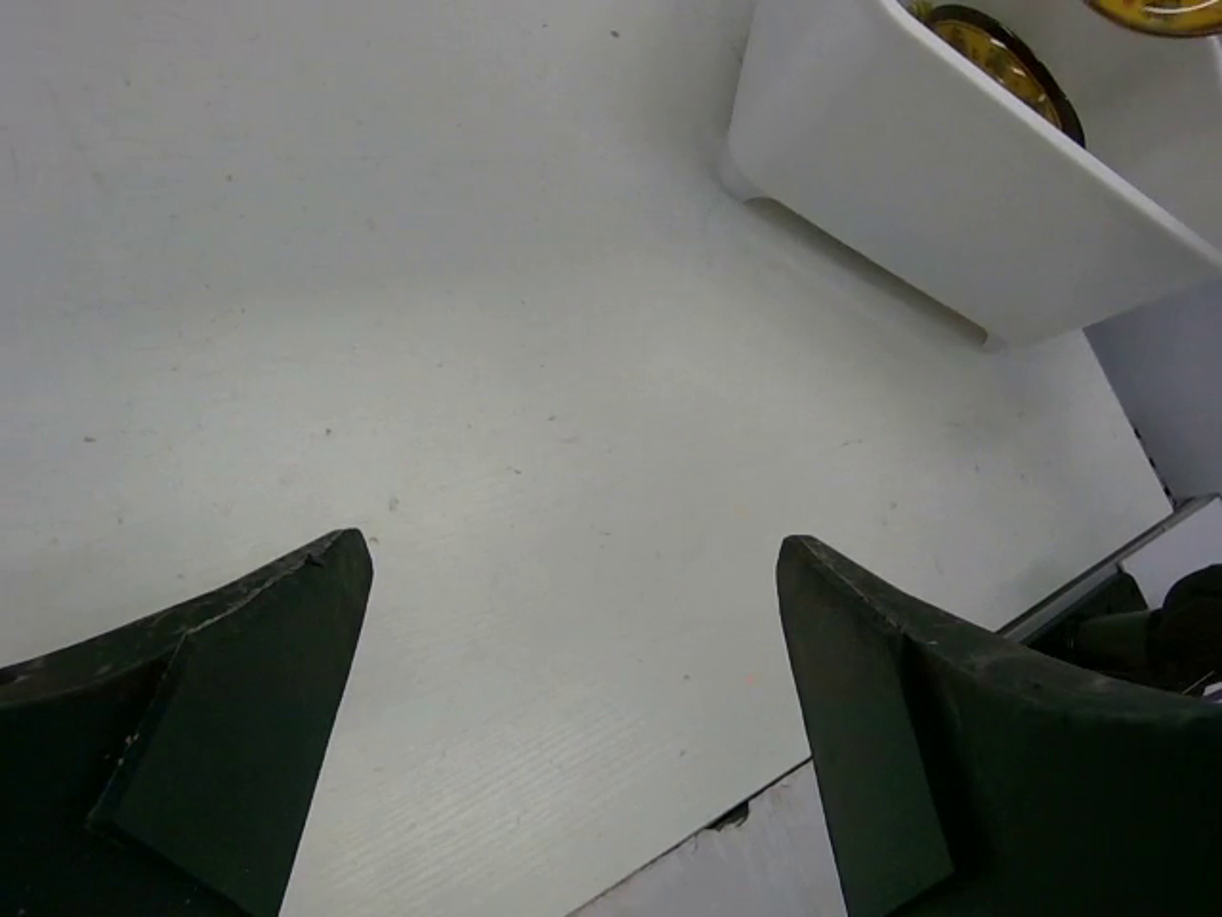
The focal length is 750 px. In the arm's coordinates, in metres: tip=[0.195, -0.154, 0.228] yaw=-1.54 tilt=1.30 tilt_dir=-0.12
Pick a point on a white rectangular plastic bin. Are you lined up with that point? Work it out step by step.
White rectangular plastic bin: pixel (863, 125)
Where the gripper would land, going straight down: (359, 666)
Error right in the picture ≈ 0.229 m
Error up in the picture ≈ 0.308 m
Picture right, in the arm's axes = (cos(yaw), sin(yaw)) = (cos(-1.54), sin(-1.54)) = (0.031, -1.000)
Picture up, in the arm's axes = (-sin(yaw), cos(yaw)) = (1.000, 0.031)
Move = error right × picture right + error up × picture up = 0.229 × (0.031, -1.000) + 0.308 × (1.000, 0.031) = (0.315, -0.219) m
New position = tip + move = (0.195, -0.154) + (0.315, -0.219) = (0.510, -0.373) m
Length of the move = √(0.315² + (-0.219)²) = 0.384 m
Lined up (within 0.02 m)? 0.384 ≥ 0.02, so no
